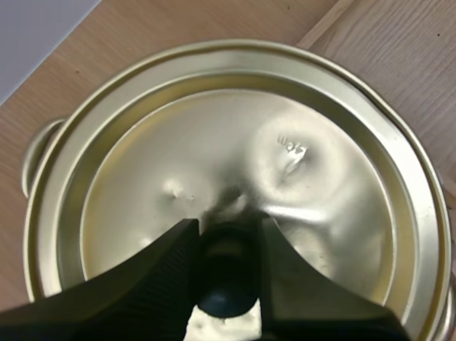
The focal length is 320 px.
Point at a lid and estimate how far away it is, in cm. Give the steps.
Location: (221, 128)
Opposite edges: (45, 156), (444, 204)
Apparent span = sqrt((444 - 45)^2 + (204 - 156)^2) = 402 px
Physical span ≈ 16.6 cm
Depth = focal length * physical span / apparent span = 320 * 16.6 / 402 = 13.2 cm
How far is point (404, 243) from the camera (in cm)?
13.3
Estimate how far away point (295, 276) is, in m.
0.08
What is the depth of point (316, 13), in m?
0.25
